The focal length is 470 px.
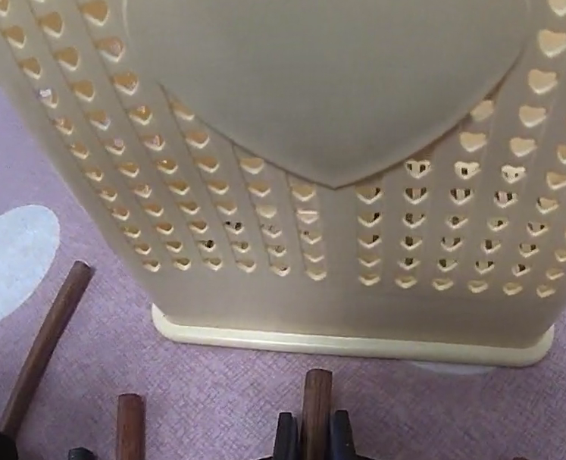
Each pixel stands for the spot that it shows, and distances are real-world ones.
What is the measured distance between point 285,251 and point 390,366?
0.051 meters

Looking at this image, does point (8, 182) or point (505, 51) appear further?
point (8, 182)

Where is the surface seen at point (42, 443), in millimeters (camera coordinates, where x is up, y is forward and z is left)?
(-66, 126, 80)

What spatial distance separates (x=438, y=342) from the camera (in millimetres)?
126

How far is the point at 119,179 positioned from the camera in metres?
0.097

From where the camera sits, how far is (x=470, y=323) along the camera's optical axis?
0.116 metres

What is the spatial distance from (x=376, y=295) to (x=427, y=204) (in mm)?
35

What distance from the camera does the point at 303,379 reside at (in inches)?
5.14

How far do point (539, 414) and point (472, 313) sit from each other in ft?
0.126

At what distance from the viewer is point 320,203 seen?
0.093m

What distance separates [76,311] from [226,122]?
4.54 inches

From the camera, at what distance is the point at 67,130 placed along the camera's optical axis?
87 millimetres

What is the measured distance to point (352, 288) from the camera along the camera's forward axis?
113 millimetres

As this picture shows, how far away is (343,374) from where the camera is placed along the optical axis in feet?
0.423

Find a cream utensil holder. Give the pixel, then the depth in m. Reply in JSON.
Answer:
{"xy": [334, 92], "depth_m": 0.071}

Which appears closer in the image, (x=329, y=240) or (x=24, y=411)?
(x=329, y=240)

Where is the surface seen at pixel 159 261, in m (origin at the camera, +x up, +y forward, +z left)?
(-0.007, 0.119, 0.032)

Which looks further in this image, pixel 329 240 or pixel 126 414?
pixel 126 414
